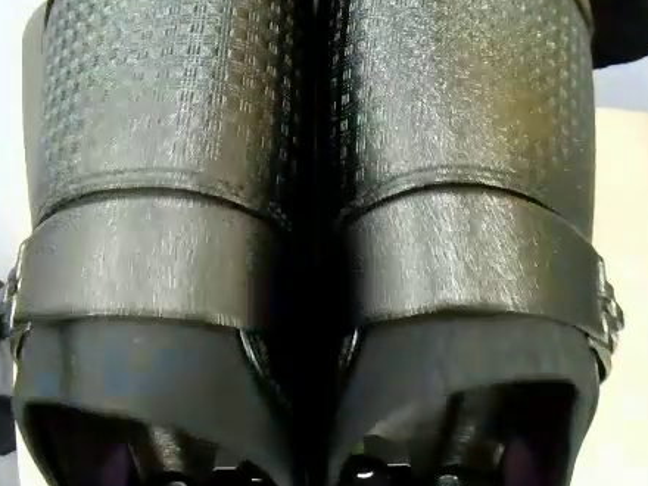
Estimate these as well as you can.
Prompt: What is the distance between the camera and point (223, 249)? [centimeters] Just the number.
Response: 9.5

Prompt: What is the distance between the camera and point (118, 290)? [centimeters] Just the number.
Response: 8.7

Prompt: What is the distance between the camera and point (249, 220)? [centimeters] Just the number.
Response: 10.0

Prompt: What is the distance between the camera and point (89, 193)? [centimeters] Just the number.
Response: 9.4

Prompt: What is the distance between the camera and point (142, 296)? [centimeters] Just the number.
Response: 8.7

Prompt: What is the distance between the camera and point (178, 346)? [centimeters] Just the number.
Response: 8.7

